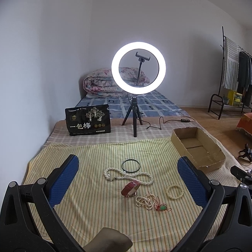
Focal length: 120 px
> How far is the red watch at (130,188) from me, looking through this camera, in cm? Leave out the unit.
29.7
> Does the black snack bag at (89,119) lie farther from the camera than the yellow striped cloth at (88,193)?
yes
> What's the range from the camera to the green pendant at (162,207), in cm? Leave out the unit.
27.9
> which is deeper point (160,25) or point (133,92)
point (160,25)
